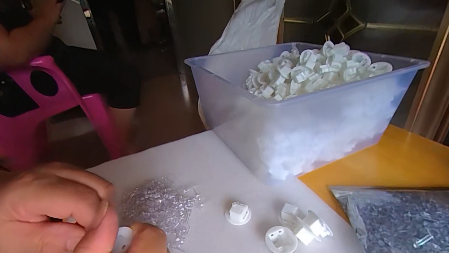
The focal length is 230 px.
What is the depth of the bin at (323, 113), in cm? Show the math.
Endpoints: (199, 101), (428, 64)
Real size ≈ 45.7 cm
Size in pixels = sqrt((428 - 199)^2 + (101 - 64)^2) = 232 px
Depth = focal length * real size / size in pixels = 230 * 45.7 / 232 = 45.3 cm
